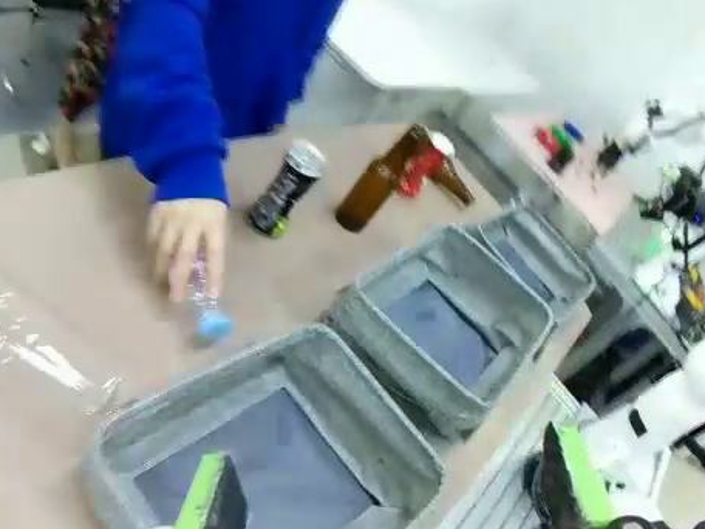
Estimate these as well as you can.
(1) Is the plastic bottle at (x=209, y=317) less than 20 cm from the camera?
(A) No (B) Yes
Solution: A
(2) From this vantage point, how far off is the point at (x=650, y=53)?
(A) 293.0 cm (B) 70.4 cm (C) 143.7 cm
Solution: A
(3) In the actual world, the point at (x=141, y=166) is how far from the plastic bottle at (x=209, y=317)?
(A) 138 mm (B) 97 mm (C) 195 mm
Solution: C
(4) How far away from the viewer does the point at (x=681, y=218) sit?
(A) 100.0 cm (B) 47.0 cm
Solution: A
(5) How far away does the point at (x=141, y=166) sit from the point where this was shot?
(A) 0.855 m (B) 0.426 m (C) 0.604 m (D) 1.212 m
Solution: C
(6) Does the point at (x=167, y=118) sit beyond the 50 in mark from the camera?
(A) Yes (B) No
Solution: B
